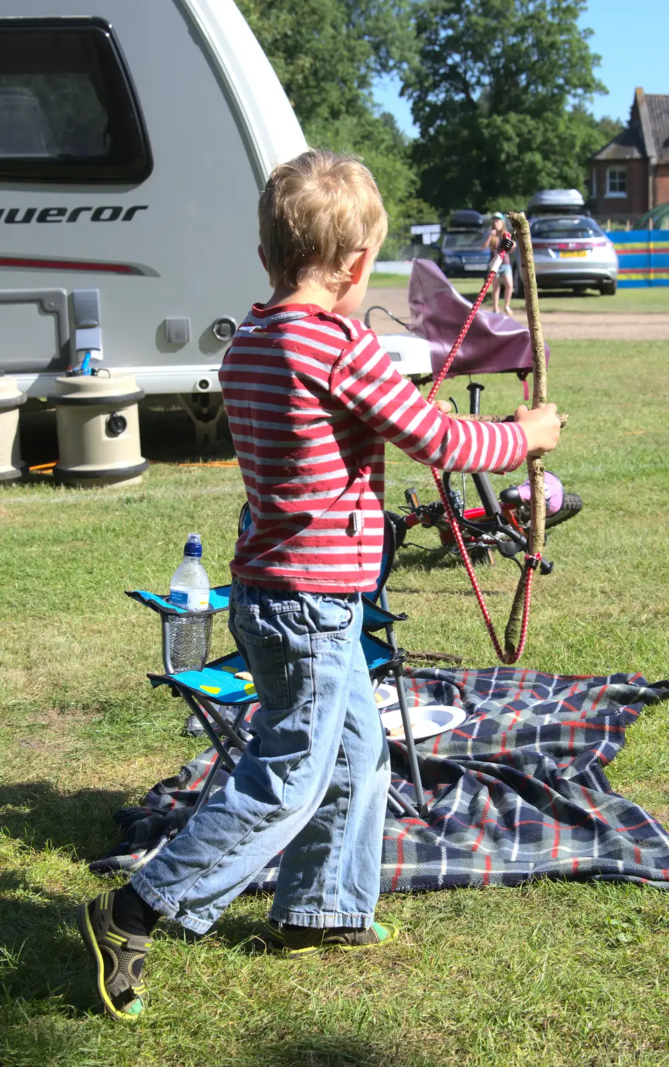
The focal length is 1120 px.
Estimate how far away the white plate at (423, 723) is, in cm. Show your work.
Edge pixels: (385, 728), (466, 715)
Real size ≈ 28.0 cm
Size in the image = √((466 − 385)² + (728 − 715)²) = 82 px
Distance from the camera = focal length × real size / size in the image = 1120 × 28.0 / 82 = 382.4 cm
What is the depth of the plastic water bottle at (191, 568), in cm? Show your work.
Edge pixels: (190, 533), (190, 610)
Real size ≈ 22.6 cm
Size in the image = 610 − 533 = 77 px
Distance from the camera = focal length × real size / size in the image = 1120 × 22.6 / 77 = 328.7 cm
